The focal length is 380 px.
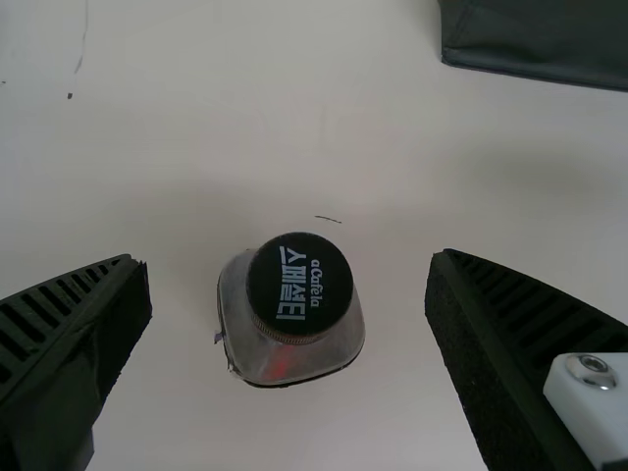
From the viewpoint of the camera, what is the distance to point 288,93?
36.9cm

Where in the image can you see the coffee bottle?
[285, 346]

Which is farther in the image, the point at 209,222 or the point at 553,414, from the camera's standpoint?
the point at 209,222

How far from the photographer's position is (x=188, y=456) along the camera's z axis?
250 mm

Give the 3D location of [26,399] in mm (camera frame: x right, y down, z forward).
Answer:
(-48, 28, 63)

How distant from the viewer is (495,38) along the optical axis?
0.386 m

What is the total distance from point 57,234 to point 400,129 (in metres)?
0.309

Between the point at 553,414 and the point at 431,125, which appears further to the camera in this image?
the point at 431,125

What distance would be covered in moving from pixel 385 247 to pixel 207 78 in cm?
23.0

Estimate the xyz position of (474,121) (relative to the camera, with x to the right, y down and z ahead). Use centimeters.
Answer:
(16.2, -10.9, 38.4)

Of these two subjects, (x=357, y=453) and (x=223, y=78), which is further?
(x=223, y=78)

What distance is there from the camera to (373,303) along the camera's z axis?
0.995ft

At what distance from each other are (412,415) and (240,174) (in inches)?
9.19

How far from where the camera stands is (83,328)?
0.082m

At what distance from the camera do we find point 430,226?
33.5 cm

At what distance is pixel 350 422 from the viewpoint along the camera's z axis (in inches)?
10.62

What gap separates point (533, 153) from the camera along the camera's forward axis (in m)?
0.378

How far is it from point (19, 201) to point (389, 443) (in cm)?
33.4
